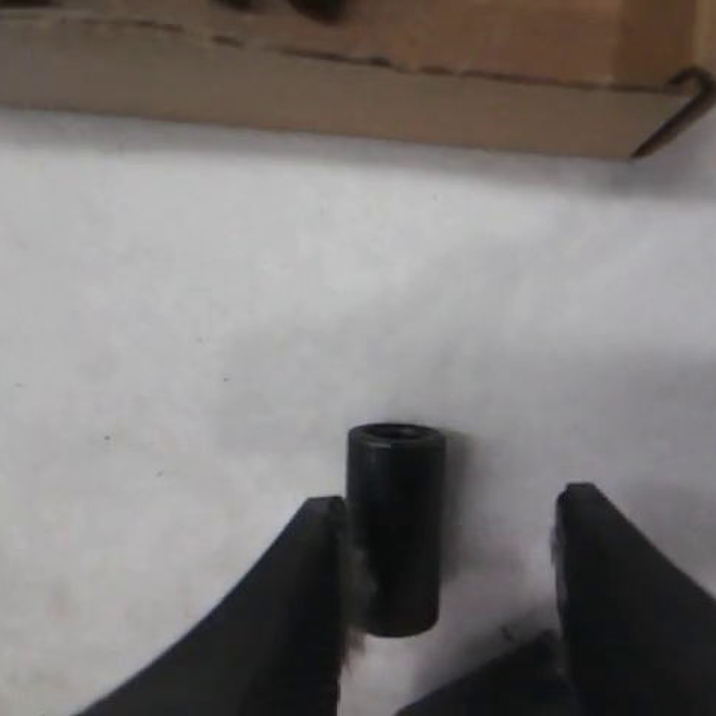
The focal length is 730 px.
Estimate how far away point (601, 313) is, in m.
0.132
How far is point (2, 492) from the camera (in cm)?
13.8
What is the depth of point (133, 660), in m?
0.140
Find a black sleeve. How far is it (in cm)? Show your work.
Location: (397, 545)
Edge pixels: (396, 424), (396, 637)
Apparent size = 637 - 424 = 213 px
Physical size ~ 3.6 cm
Distance = focal length * physical size / apparent size = 730 * 3.6 / 213 = 12.3 cm
